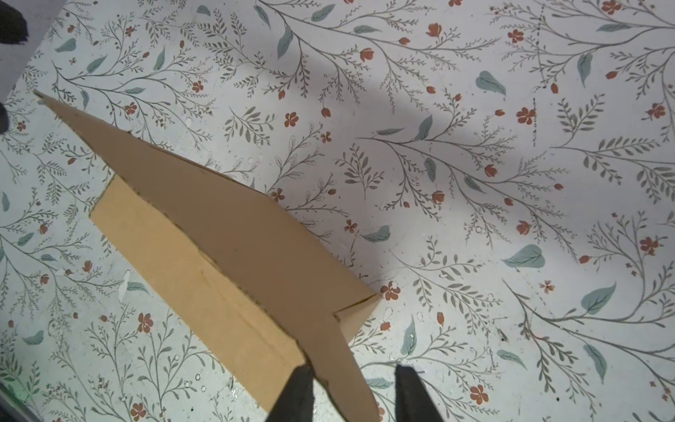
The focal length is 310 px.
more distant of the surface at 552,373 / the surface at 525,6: The surface at 525,6.
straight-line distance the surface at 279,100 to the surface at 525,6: 27 cm.
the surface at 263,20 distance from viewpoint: 38 cm.
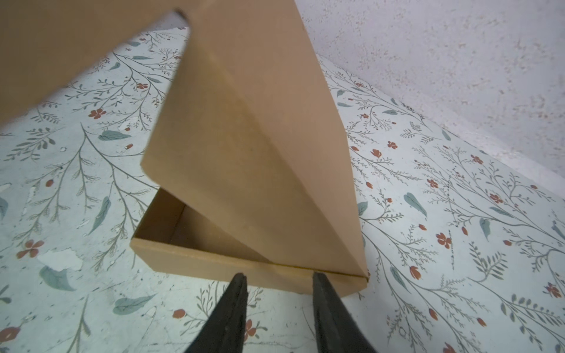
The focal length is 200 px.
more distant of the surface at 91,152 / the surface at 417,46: The surface at 417,46.
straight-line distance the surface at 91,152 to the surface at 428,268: 37 cm.
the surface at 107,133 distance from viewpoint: 24 cm.
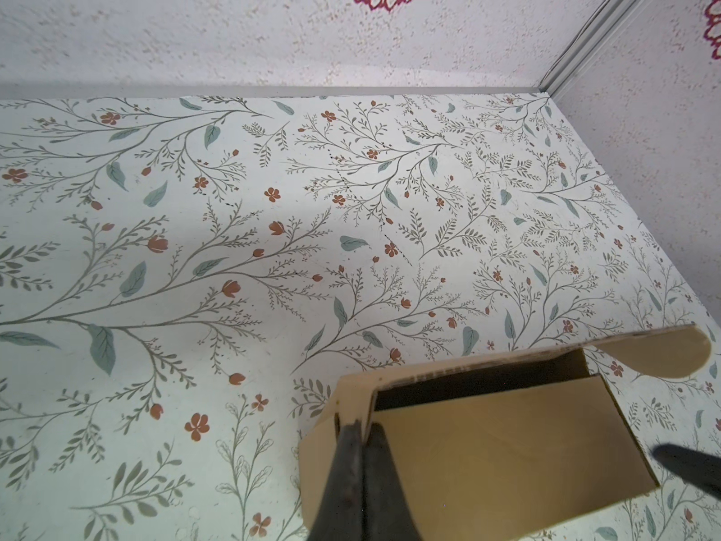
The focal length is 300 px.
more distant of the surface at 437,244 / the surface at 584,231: The surface at 584,231.
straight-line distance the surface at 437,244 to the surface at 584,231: 27 cm.
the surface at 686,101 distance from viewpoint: 48 cm.
